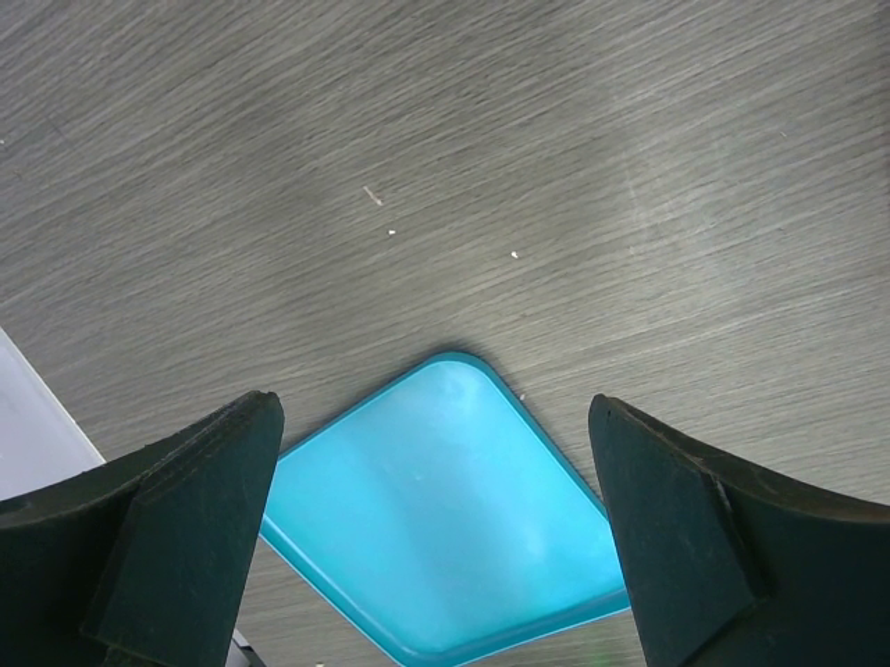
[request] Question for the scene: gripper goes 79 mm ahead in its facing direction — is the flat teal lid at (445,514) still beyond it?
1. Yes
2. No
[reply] 2.
